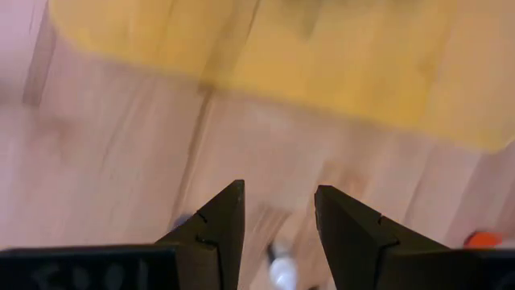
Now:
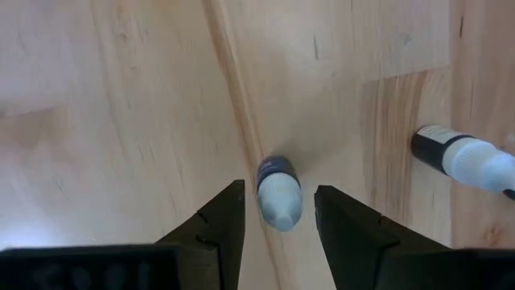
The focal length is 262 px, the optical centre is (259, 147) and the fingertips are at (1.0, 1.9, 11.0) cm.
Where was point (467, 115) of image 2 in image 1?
[303, 243]
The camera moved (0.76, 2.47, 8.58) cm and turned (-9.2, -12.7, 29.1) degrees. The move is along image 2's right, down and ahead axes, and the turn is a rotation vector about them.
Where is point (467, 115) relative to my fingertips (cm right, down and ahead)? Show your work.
Match in image 1: (303, 243)
Lens distortion: small
Corrected for the turn = (303, 243) rotated by (9.2, 12.7, -29.1) degrees = (394, 156)
Disparity in x = 394 - 467 = -73 px
Pixels from centre = 394 - 259 = 135 px
Depth = (focal length * move right - pixels from centre * move ahead) / disparity = (262 * 0.76 - 135 * 8.58) / (-73) = (199.12 - 1158.3) / (-73) = -959.18 / (-73) = 13.1 cm
Right of the camera = (x - centre x) * depth / focal length = (467 - 259) * 13.1 / 262 = 10.4 cm
Down from the camera = (y - centre y) * depth / focal length = (115 - 147) * 13.1 / 262 = -1.6 cm
Offset = (right, down, depth) - fingertips = (10.4, -1.6, 13.1) - (1.0, 1.9, 11.0) = (9.4, -3.5, 2.1) cm
Between the fingers? no
